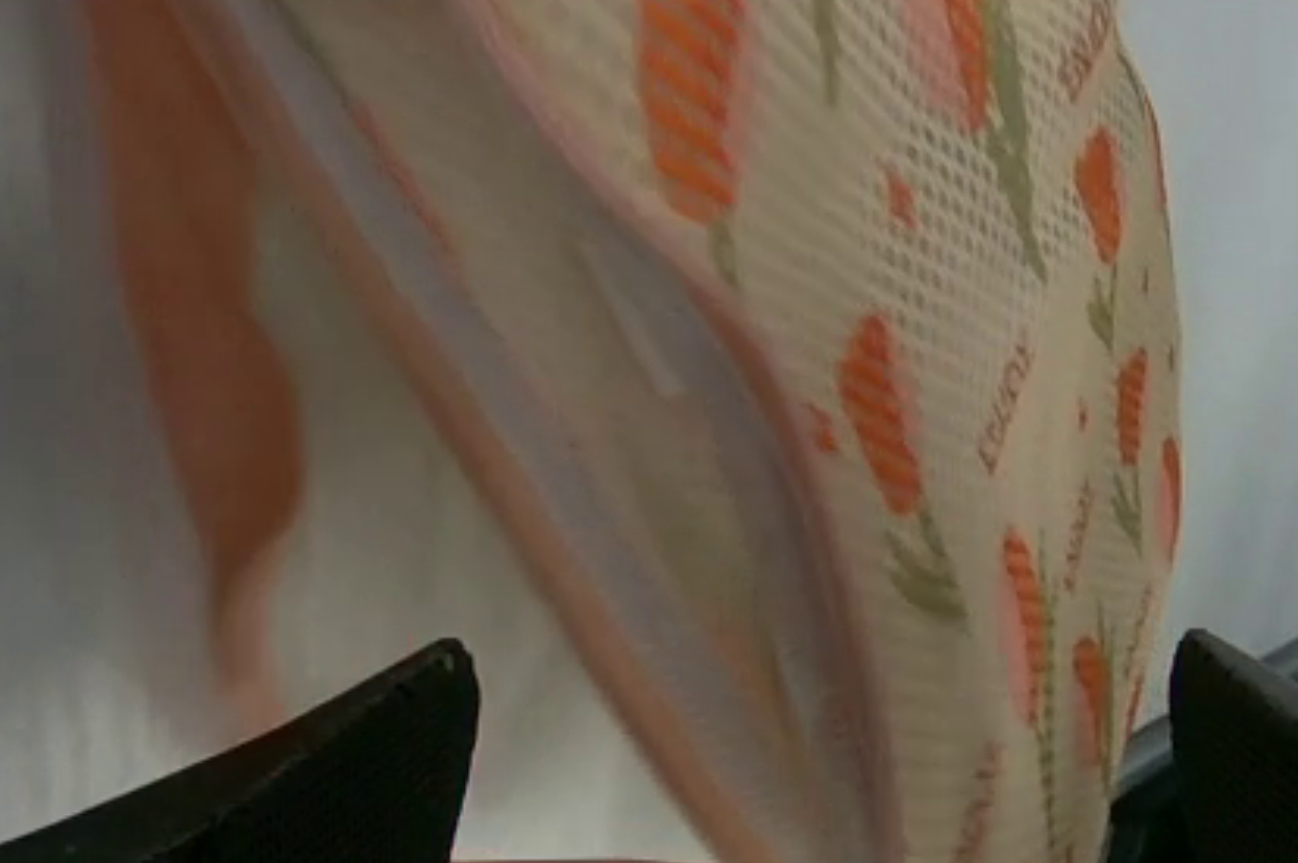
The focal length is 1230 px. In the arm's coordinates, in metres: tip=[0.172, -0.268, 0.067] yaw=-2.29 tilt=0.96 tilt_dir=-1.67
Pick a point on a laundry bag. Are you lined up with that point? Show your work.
Laundry bag: at (692, 98)
Spot straight below the gripper: (810, 661)
Offset right in the picture ≈ -0.014 m
Offset up in the picture ≈ 0.066 m
Picture right, in the arm's axes = (cos(yaw), sin(yaw)) = (cos(-2.29), sin(-2.29)) = (-0.659, -0.752)
Picture up, in the arm's axes = (-sin(yaw), cos(yaw)) = (0.752, -0.659)
Move = offset right × picture right + offset up × picture up = -0.014 × (-0.659, -0.752) + 0.066 × (0.752, -0.659) = (0.059, -0.033) m
Goal = tip + move = (0.172, -0.268) + (0.059, -0.033) = (0.231, -0.301) m
Length of the move = √(0.059² + (-0.033)²) = 0.068 m
Lined up (within 0.02 m)? 0.068 ≥ 0.02, so no
